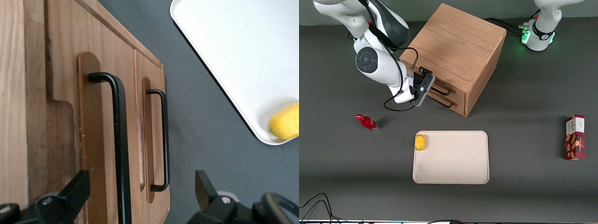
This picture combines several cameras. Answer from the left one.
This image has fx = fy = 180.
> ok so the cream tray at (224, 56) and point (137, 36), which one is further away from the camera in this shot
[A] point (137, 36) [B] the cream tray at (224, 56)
A
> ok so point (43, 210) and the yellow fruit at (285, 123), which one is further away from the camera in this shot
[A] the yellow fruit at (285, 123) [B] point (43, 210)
A
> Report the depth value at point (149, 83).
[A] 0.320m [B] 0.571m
A
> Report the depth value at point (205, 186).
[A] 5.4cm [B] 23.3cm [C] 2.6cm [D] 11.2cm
D
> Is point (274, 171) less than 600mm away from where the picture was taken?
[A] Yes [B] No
A
